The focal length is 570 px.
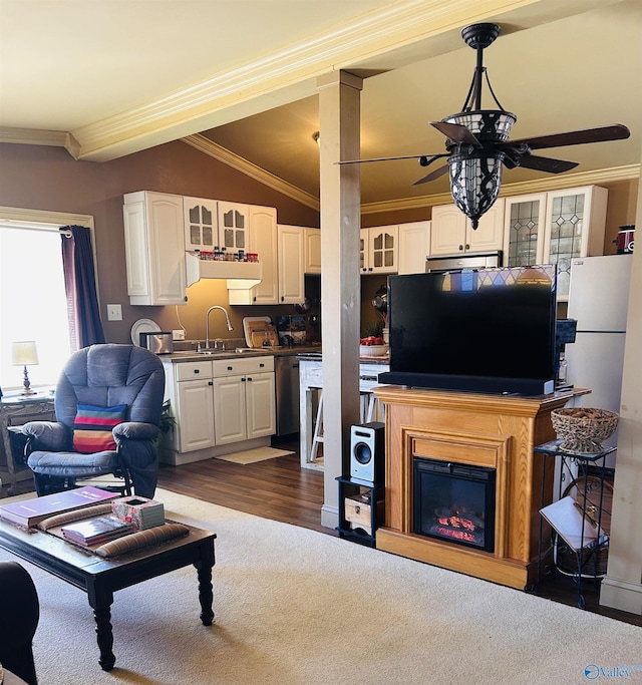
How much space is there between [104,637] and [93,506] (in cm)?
66

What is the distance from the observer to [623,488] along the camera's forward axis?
8.12ft

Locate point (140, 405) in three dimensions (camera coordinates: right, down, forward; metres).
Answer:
(-1.18, 0.41, 3.74)

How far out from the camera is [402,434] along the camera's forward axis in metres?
3.09

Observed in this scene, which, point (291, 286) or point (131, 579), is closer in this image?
point (131, 579)

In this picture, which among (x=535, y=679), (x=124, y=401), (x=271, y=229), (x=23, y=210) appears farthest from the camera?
(x=271, y=229)

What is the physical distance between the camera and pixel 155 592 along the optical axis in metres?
2.70

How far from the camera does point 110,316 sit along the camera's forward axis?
5.08 metres

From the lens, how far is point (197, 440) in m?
4.92

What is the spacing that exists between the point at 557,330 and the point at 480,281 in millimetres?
475

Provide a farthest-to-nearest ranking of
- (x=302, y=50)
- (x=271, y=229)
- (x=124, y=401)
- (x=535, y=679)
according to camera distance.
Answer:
(x=271, y=229) → (x=124, y=401) → (x=302, y=50) → (x=535, y=679)

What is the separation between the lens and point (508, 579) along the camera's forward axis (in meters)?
2.72

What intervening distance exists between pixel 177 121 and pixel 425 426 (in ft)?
9.07

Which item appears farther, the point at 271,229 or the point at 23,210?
the point at 271,229

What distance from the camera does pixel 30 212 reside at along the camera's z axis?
15.0 feet

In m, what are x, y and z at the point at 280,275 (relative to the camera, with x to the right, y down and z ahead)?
(-0.43, -0.71, 5.99)

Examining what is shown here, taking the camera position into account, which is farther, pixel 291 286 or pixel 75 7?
pixel 291 286

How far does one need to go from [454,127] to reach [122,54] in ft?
7.09

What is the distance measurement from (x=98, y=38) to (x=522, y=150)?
2.30 m

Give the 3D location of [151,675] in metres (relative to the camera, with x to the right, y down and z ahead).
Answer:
(-0.62, 1.22, 2.09)

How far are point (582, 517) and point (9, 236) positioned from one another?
450cm

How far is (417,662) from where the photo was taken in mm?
2146

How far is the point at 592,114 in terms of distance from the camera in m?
4.24
